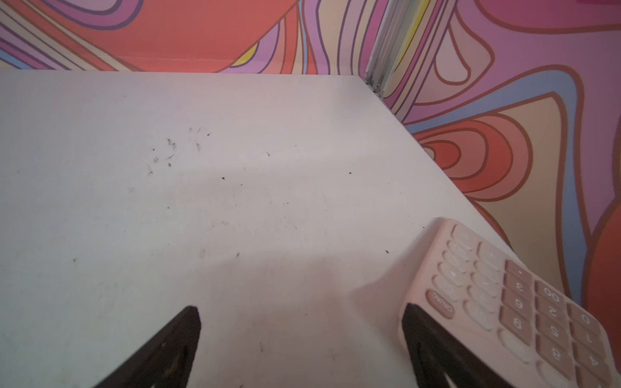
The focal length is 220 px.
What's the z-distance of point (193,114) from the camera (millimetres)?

The camera is 263 millimetres from point (193,114).

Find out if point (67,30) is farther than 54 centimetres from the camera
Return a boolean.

False

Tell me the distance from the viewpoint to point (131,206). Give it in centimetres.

Point (131,206) sits about 17.8 centimetres away.

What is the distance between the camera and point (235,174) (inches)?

Somewhere near 8.4 inches.

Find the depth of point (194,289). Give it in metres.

0.146 metres from the camera.

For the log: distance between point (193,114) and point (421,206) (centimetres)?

Around 27.5 centimetres, point to point.

